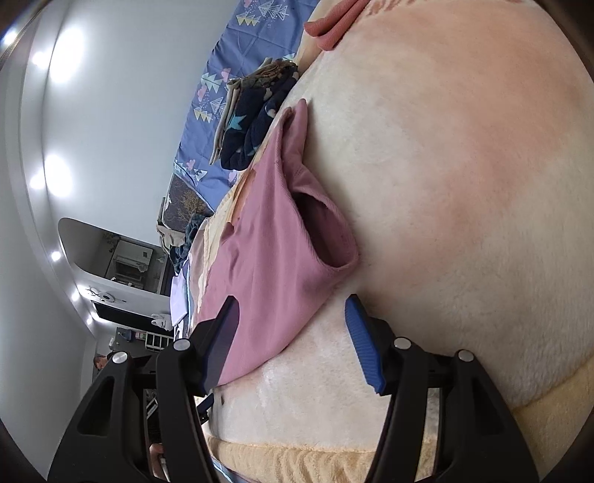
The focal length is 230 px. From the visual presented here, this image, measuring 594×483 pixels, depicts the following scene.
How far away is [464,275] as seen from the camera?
0.068 meters

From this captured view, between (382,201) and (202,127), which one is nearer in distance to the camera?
(382,201)

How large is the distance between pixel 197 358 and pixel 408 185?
11.9cm

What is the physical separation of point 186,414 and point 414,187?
123mm

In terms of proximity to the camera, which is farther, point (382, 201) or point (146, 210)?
point (146, 210)

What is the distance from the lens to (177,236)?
155.9 cm

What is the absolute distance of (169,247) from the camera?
1.644 m

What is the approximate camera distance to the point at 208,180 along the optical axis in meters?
1.227

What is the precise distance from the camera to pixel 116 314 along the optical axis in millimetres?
2964

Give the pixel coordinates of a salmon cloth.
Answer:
(335,26)

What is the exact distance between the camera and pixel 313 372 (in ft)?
0.421

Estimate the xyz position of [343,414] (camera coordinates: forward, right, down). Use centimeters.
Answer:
(9.5, 2.7, 9.2)

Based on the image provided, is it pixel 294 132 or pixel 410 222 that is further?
pixel 294 132

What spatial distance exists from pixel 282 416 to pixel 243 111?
18.12 inches

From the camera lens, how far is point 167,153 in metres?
1.301

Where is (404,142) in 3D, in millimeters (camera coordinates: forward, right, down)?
(102, 58, -52)

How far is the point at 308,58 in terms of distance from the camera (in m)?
0.438

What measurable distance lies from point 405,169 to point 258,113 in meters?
0.386
